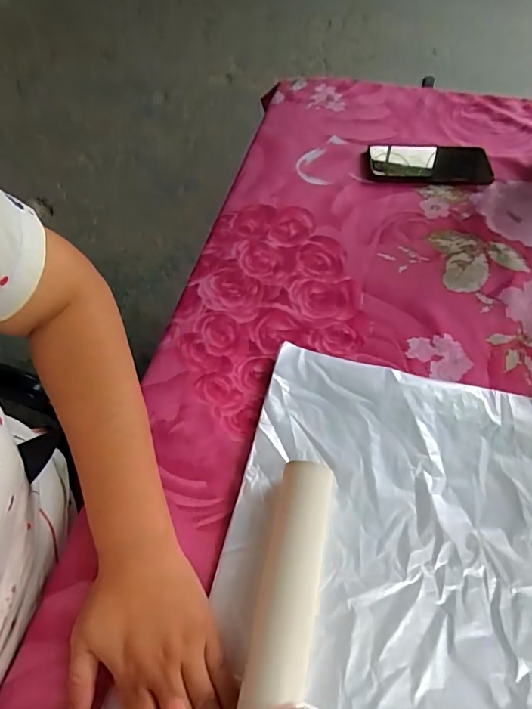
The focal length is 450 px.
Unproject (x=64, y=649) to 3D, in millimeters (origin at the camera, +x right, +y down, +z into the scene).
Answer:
(-142, 207, 318)

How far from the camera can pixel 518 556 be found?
0.345 metres

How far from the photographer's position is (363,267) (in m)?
0.519

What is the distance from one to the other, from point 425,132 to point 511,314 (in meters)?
0.317

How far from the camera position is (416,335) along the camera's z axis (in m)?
0.468

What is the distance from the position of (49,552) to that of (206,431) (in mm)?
161

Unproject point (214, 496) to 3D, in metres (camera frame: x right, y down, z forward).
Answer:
(-0.043, 0.118, 0.378)

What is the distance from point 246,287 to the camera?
504 mm

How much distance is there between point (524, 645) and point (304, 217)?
46.9 cm

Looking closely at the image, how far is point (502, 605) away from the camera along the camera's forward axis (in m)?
0.327

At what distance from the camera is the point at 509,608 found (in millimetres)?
326

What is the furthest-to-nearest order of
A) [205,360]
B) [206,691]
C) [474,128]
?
1. [474,128]
2. [205,360]
3. [206,691]

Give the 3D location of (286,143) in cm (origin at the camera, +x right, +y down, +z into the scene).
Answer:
(3.1, -31.9, 68.4)

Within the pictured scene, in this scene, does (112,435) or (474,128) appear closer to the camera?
(112,435)

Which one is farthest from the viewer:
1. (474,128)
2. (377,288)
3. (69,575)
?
(474,128)

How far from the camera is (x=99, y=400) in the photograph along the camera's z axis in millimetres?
309

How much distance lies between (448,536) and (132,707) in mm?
249

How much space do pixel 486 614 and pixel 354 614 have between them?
9.5 cm

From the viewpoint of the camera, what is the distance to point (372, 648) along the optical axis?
31.2 centimetres

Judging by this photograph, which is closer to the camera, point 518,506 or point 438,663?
point 438,663

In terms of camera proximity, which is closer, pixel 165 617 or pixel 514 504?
pixel 165 617

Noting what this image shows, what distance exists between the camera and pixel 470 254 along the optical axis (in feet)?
1.727

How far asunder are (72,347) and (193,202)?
1282 mm
